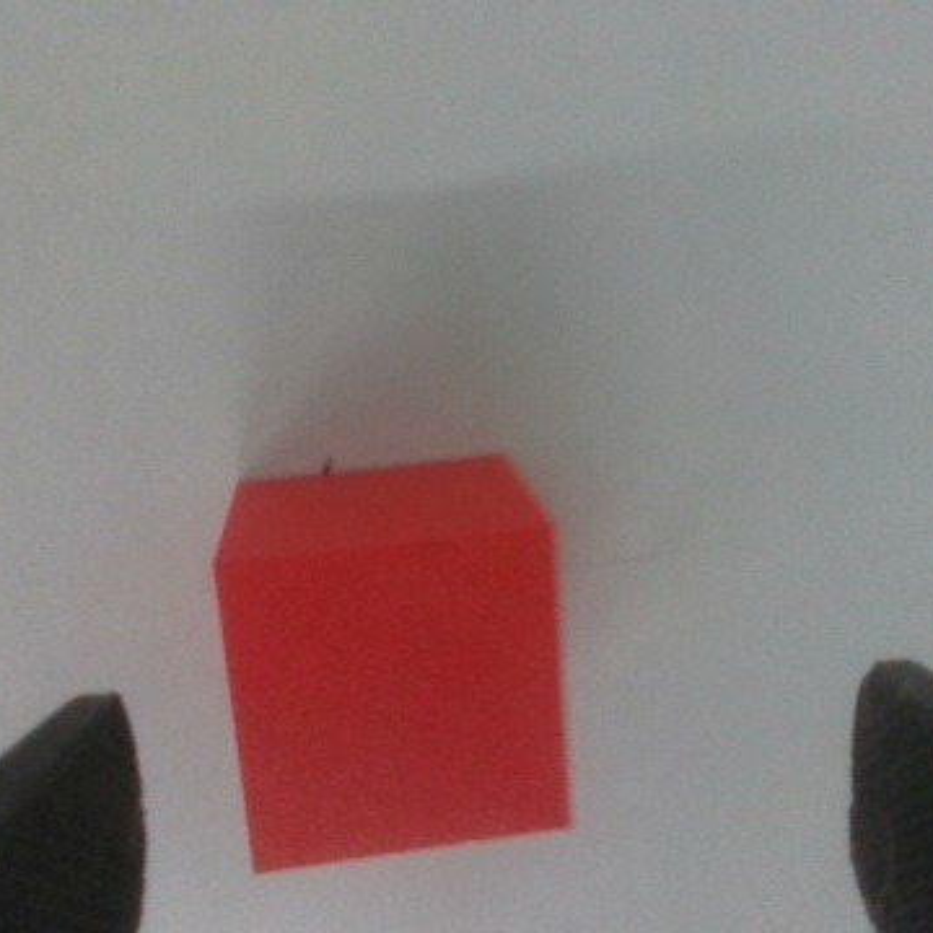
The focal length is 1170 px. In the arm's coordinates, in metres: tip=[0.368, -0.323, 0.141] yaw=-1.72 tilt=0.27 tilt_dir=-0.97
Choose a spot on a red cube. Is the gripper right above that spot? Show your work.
Red cube: pixel (382, 566)
Going straight down, the gripper lands at: (436, 636)
Gap right in the picture ~ -0.007 m
Gap up in the picture ~ 0.010 m
Picture right, in the arm's axes = (cos(yaw), sin(yaw)) = (cos(-1.72), sin(-1.72)) = (-0.149, -0.989)
Picture up, in the arm's axes = (-sin(yaw), cos(yaw)) = (0.989, -0.149)
Move = gap right * picture right + gap up * picture up = -0.007 * (-0.149, -0.989) + 0.010 * (0.989, -0.149) = (0.011, 0.005) m
New position = tip + move = (0.368, -0.323) + (0.011, 0.005) = (0.379, -0.318) m
Length of the move = sqrt(0.011**2 + 0.005**2) = 0.012 m
Lined up (within 0.02 m)? 0.012 < 0.02, so yes
